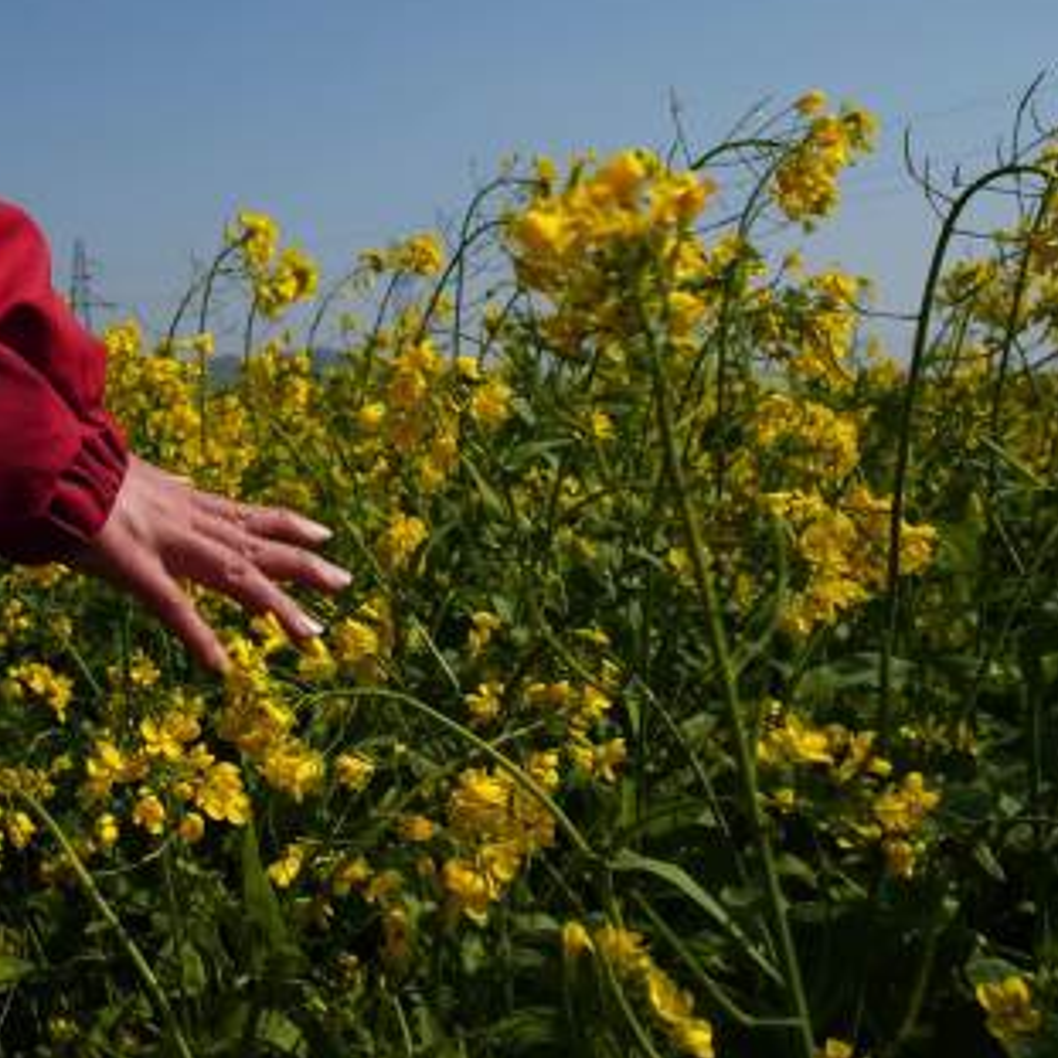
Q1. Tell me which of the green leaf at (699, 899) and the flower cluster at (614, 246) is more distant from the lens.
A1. the green leaf

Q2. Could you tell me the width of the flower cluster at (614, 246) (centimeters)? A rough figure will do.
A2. It's about 6 cm across.

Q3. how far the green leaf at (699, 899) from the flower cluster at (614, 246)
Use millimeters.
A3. It's about 297 mm.

